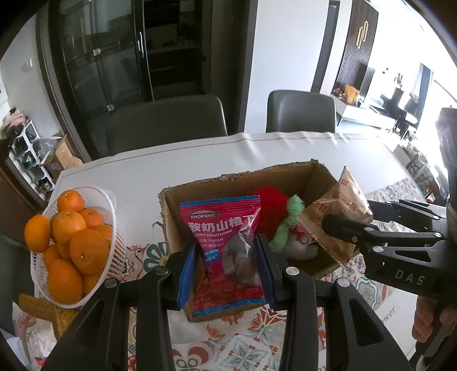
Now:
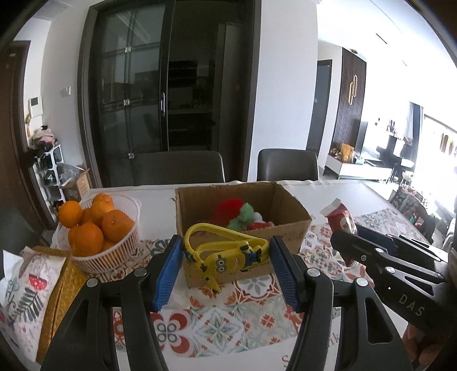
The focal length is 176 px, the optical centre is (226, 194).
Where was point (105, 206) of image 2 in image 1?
[69, 224]
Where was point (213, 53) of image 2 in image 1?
out of view
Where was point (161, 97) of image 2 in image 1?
[138, 38]
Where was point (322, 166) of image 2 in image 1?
hidden
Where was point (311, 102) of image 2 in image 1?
[319, 41]
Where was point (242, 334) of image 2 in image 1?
[269, 359]
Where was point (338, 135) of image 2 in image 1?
[343, 76]
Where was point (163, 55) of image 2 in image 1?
out of view
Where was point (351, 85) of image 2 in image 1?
[361, 30]
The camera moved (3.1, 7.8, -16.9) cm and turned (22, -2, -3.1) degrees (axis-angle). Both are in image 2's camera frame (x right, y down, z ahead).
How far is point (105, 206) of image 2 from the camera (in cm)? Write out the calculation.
In image 1: (69, 224)
Lens distortion: too large to triangulate
Depth ≈ 34.2 cm
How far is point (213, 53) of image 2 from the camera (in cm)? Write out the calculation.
In image 1: out of view, so can't triangulate
Depth ≈ 120.6 cm
